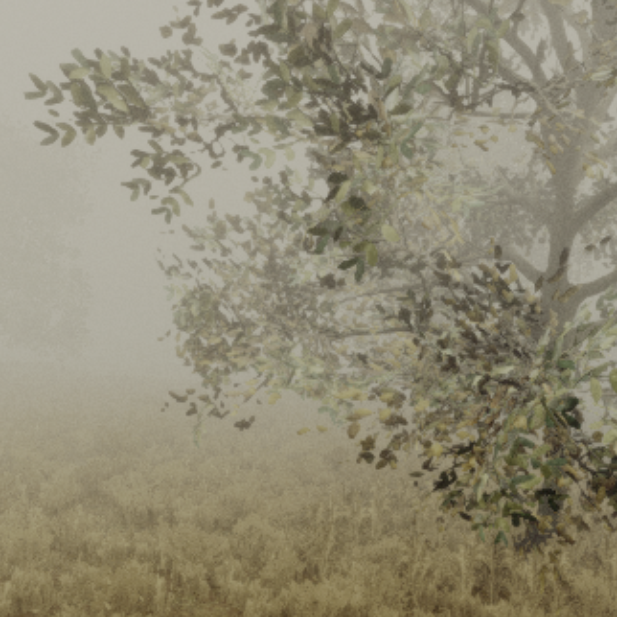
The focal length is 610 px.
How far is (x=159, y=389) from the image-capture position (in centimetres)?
2925

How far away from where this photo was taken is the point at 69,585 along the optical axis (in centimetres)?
672

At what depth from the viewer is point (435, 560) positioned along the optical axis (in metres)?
7.45

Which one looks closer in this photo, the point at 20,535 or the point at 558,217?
the point at 20,535

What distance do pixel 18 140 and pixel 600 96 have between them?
32.0 metres

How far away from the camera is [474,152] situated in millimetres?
26276

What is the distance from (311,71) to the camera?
235 inches

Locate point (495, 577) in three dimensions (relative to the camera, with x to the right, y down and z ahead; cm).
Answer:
(227, 327, 692)

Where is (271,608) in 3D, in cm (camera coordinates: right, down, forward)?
(-37, 310, 606)

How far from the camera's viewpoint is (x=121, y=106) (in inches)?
214

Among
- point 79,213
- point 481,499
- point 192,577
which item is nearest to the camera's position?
point 481,499

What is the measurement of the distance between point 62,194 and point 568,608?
34.3m

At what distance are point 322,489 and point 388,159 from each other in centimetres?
836

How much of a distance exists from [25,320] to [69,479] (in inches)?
1271

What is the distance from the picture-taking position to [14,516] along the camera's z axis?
27.8 ft

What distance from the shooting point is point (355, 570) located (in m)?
7.07

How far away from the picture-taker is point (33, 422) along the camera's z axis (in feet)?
57.5

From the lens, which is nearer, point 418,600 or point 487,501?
point 487,501

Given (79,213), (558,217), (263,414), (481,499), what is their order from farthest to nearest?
1. (79,213)
2. (263,414)
3. (558,217)
4. (481,499)

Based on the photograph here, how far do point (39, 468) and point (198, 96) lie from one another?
7933 mm

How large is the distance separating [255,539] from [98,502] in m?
3.90

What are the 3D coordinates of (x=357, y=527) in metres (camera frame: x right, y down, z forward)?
(0.73, 3.24, 8.64)

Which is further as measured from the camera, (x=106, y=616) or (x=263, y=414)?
(x=263, y=414)
